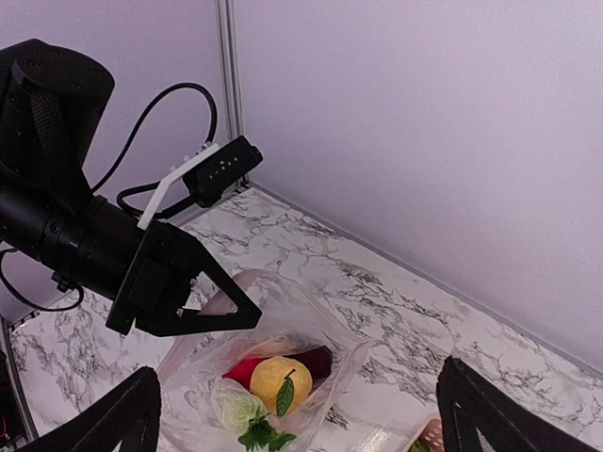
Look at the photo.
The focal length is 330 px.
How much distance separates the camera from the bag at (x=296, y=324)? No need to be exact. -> 20 inches.
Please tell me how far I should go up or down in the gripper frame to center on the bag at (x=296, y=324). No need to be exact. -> 11 inches down.
